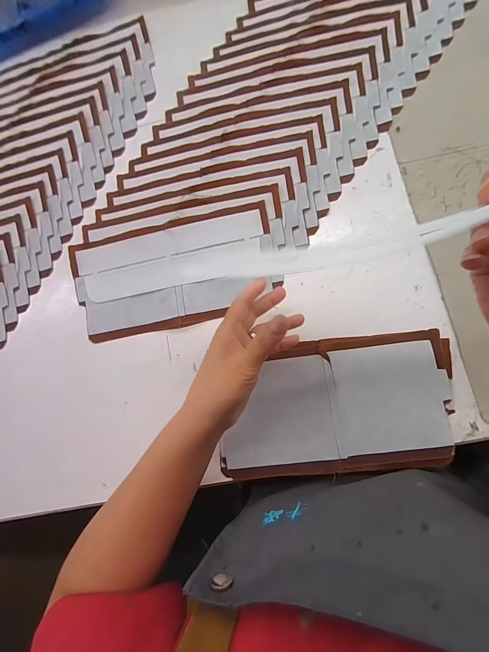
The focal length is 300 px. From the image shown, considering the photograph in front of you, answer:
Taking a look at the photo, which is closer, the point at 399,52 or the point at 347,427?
the point at 347,427

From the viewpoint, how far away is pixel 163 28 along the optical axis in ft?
1.329

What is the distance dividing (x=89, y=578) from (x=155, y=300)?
26.1 centimetres

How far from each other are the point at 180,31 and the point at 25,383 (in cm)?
50.9

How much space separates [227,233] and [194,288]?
0.076m

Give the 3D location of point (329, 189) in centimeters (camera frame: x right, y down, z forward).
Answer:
(10.1, -16.2, 35.6)

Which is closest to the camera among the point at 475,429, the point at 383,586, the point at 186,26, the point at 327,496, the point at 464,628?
the point at 464,628

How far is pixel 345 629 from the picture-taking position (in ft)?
0.506

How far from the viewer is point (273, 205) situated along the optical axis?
35.4cm

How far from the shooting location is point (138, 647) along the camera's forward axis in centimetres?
19.9

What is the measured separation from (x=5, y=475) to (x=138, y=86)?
21.23 inches

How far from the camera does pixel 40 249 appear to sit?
1.271ft

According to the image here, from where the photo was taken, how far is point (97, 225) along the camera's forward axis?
381 mm

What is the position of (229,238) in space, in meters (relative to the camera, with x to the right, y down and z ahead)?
(-0.018, -0.104, 0.355)

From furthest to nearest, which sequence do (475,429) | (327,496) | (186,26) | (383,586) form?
(186,26)
(475,429)
(327,496)
(383,586)

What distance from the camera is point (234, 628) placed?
17.0cm

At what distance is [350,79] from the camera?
14.23 inches

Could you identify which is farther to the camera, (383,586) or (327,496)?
(327,496)

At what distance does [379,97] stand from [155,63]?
11.59 inches

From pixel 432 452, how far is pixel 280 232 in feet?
0.919

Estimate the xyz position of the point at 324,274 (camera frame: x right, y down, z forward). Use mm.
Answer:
(91, -59, 346)

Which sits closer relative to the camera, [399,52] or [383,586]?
[383,586]

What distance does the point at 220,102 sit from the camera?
0.378m
